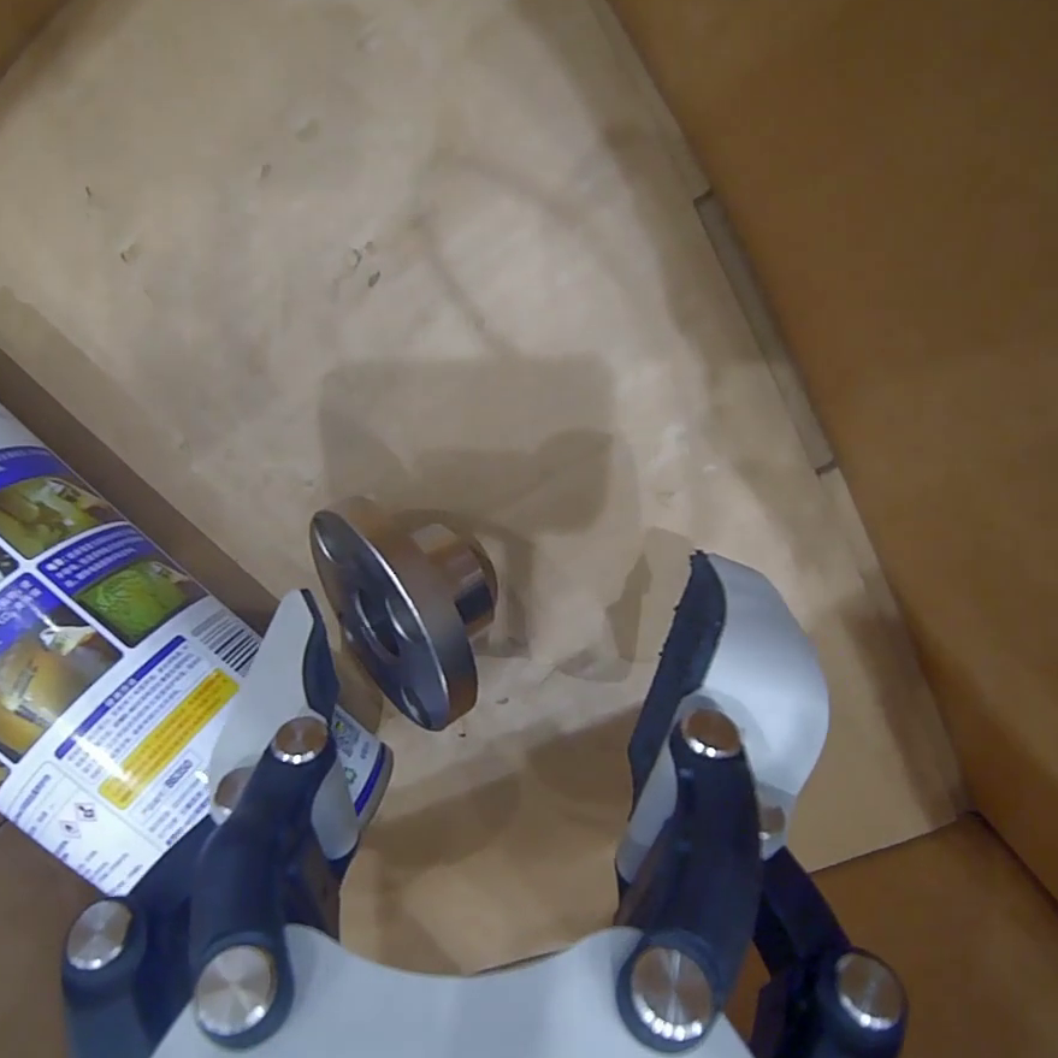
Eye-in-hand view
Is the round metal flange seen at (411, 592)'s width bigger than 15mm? yes
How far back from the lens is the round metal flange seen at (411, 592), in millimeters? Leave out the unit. 104
